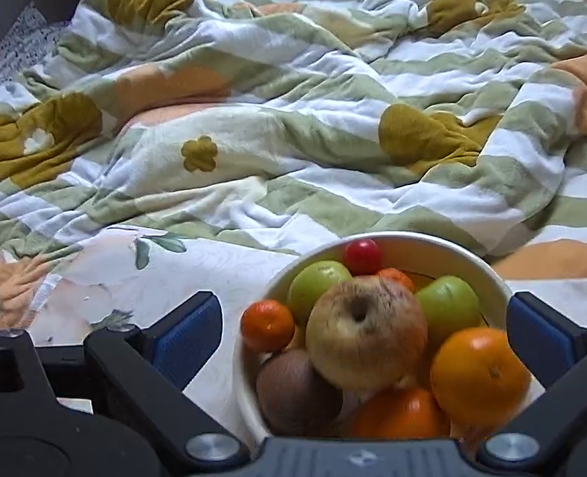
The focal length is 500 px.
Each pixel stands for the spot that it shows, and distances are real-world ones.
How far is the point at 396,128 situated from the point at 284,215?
0.205 metres

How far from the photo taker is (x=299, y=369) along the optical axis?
31.3cm

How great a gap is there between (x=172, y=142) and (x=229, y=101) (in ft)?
0.506

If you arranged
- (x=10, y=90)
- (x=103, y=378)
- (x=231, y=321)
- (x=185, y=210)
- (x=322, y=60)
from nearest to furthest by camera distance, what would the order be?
1. (x=103, y=378)
2. (x=231, y=321)
3. (x=185, y=210)
4. (x=322, y=60)
5. (x=10, y=90)

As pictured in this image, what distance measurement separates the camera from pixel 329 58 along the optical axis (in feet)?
2.912

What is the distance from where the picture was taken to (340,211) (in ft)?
2.271

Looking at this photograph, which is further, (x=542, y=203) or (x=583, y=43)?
(x=583, y=43)

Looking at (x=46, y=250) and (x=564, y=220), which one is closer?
(x=564, y=220)

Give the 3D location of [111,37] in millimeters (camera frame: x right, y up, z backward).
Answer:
(-424, 439, -1045)

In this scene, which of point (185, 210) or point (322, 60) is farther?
point (322, 60)

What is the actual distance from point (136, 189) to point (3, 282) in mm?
289

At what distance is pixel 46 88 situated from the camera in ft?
3.339

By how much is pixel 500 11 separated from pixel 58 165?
967 millimetres

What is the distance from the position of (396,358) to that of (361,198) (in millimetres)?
456

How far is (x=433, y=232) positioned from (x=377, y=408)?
0.323 meters

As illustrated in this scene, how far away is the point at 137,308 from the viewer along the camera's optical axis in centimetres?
43.2

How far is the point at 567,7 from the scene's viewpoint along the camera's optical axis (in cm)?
92.0

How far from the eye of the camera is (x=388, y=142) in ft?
2.374

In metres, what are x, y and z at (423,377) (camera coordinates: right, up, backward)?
(0.079, -0.088, -0.304)

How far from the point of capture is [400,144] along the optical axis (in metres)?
0.716

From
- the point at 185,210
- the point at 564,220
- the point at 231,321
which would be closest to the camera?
the point at 231,321

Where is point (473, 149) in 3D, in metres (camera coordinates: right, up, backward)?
(0.247, 0.120, -0.666)

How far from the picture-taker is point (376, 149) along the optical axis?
2.404 feet
